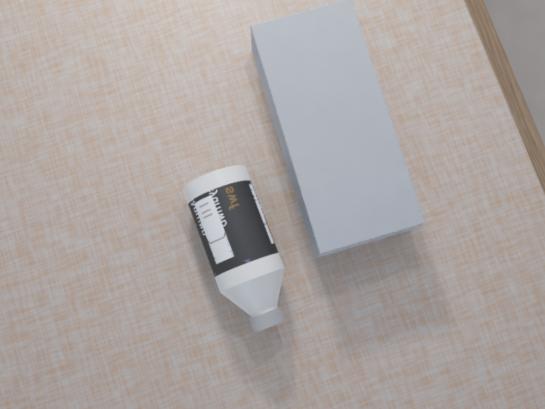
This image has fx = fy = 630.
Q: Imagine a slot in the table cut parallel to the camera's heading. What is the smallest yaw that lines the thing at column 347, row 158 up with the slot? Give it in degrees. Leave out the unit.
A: 21
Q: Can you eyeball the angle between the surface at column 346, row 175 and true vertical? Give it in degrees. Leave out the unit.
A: 90
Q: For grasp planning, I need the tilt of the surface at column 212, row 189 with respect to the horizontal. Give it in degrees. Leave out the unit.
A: 9
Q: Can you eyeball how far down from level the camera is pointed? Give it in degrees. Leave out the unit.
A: 82
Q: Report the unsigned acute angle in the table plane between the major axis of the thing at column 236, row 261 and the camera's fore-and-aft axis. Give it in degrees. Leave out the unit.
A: 25
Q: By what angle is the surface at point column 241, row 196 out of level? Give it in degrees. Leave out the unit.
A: 34
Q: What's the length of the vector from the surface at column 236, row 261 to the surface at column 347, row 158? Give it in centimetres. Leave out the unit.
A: 13.4
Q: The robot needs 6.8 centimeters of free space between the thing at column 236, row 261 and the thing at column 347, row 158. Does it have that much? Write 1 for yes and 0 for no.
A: 0
